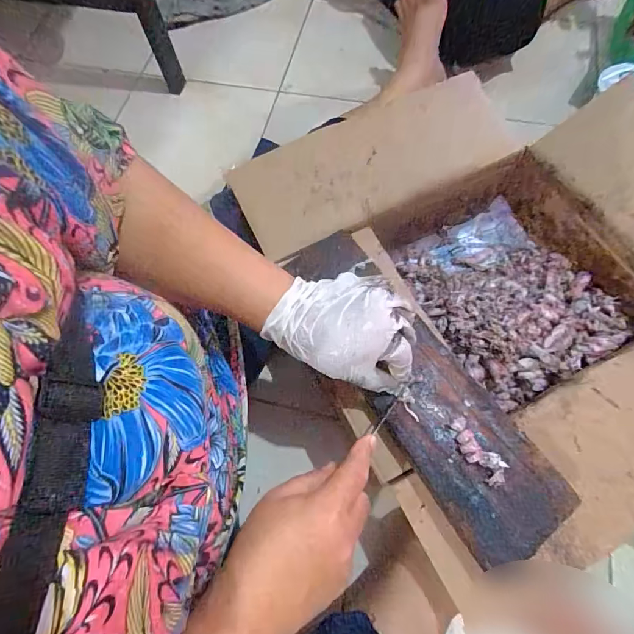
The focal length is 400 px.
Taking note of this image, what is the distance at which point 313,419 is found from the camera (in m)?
0.563

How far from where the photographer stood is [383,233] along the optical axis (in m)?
0.533

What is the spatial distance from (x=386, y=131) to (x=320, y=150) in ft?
0.285

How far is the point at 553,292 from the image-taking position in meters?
0.491

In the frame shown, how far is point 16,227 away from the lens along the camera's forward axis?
177 mm

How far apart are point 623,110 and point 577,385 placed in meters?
0.317

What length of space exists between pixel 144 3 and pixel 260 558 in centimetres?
86.7

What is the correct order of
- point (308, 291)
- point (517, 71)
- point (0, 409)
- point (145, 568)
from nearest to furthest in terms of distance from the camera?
point (0, 409)
point (145, 568)
point (308, 291)
point (517, 71)

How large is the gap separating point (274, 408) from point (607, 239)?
470 mm

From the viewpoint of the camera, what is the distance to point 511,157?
50.9 centimetres

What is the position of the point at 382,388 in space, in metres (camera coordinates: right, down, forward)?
(0.059, 0.063, 0.360)

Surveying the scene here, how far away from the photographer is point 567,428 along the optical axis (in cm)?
39.0

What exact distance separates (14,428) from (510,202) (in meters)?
0.612

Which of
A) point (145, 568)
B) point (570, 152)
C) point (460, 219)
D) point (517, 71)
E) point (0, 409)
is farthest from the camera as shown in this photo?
point (517, 71)

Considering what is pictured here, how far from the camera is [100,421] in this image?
0.675 ft

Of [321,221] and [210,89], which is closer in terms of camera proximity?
[321,221]

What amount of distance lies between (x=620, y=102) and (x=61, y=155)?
0.558 metres

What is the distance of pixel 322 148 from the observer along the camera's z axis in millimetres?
511

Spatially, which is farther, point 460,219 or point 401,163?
point 460,219

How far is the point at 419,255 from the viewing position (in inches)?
24.38

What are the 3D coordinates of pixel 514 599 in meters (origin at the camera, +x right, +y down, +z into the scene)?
(0.259, 0.371, 0.529)

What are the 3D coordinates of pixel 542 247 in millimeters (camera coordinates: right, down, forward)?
(310, -95, 555)

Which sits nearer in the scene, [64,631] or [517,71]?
[64,631]
